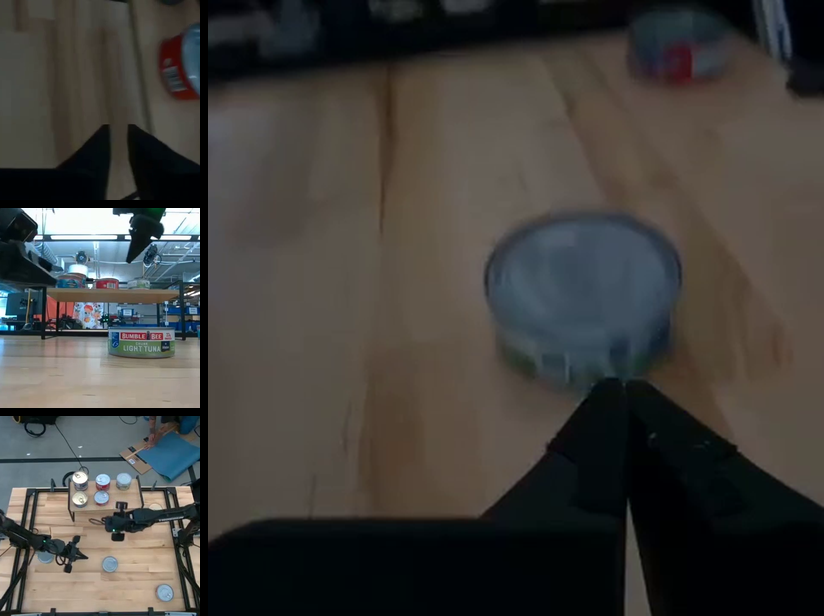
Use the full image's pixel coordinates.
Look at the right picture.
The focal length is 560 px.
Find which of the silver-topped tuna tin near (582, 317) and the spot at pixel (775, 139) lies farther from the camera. spot at pixel (775, 139)
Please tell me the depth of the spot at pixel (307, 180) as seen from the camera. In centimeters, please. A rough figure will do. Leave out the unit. 39
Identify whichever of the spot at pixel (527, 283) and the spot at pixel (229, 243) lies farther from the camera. spot at pixel (229, 243)
